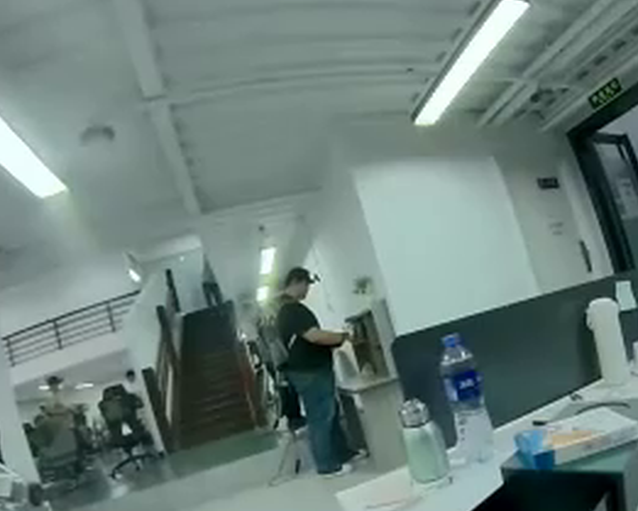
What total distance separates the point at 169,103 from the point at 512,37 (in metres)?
2.40

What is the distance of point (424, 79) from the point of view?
2872 mm

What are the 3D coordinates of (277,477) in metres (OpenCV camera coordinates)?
(-0.431, 2.030, 3.011)

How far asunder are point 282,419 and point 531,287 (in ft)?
8.86

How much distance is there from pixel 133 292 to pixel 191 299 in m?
0.63

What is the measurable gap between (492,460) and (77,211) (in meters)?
3.75

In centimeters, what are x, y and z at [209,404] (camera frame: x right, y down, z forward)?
(-115.6, 146.8, 350.5)

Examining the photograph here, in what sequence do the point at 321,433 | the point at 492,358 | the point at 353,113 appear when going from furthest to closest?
1. the point at 353,113
2. the point at 321,433
3. the point at 492,358

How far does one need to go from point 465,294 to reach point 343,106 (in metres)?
1.81

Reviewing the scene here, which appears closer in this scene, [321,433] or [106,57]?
[106,57]

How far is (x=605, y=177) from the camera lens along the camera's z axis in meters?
3.43

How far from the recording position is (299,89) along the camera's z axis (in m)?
2.72

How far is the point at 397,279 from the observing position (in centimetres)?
279.9

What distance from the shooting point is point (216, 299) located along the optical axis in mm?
3854

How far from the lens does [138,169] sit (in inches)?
118.44

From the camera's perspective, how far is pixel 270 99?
275.2cm

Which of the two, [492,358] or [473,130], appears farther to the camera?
[473,130]

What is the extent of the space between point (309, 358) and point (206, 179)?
6.194 ft

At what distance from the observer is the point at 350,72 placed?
2.65m

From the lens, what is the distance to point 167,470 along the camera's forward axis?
10.184 feet

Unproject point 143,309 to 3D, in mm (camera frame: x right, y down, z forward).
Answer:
(-1818, 486, 3662)

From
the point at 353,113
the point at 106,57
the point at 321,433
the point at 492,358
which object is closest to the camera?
the point at 492,358

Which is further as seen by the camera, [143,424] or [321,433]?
[143,424]
